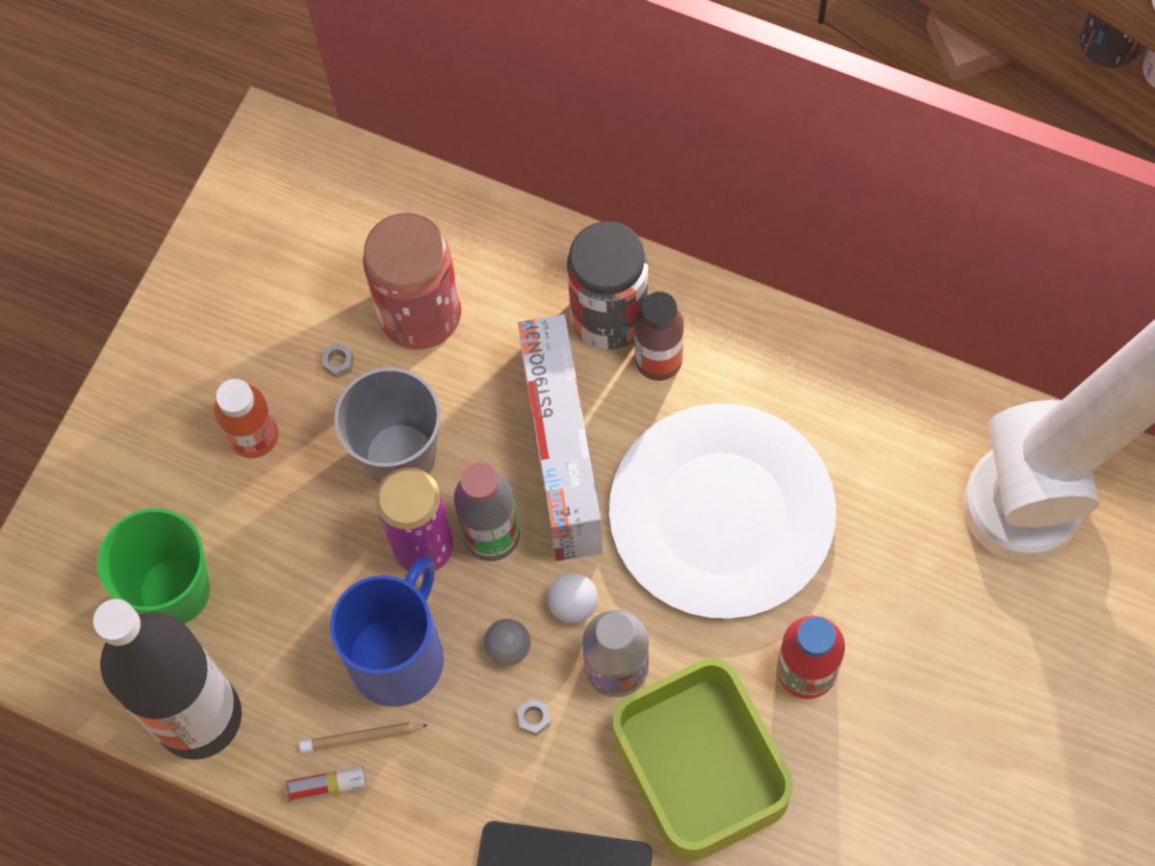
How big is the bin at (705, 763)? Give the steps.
Physical size ≈ 14.4 cm
Endpoints: (662, 679), (743, 838)
Size in pixels = sqrt((743 - 662)^2 + (838 - 679)^2) = 178 px
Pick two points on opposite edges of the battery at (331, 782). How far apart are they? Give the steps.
Physical size ≈ 6.7 cm
Endpoints: (285, 791), (365, 776)
Size in pixels = sqrt((365 - 285)^2 + (791 - 776)^2) = 81 px
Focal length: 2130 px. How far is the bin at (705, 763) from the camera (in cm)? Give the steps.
Distance = focal length * physical size / size in pixels = 2130 * 14.4 / 178 = 172.3 cm
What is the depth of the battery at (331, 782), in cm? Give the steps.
Distance = focal length * physical size / size in pixels = 2130 * 6.7 / 81 = 176.2 cm
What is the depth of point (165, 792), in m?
2.699
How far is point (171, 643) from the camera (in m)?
1.606
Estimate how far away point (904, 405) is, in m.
1.888
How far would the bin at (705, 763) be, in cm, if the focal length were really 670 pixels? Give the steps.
Distance = focal length * physical size / size in pixels = 670 * 14.4 / 178 = 54.2 cm
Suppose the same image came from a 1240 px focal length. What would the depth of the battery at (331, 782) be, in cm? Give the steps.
Distance = focal length * physical size / size in pixels = 1240 * 6.7 / 81 = 102.6 cm
